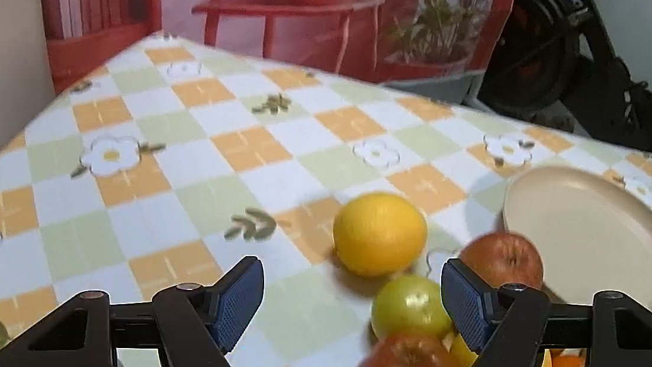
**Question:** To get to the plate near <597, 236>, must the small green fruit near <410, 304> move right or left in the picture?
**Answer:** right

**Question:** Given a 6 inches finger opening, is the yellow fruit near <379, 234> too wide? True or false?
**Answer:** false

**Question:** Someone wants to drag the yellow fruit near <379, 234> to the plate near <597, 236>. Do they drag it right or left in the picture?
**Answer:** right

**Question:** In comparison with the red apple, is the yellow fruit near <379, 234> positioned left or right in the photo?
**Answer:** left

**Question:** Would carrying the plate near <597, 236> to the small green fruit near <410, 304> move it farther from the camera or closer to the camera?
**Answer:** closer

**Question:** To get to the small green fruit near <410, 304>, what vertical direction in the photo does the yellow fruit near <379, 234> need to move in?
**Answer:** down

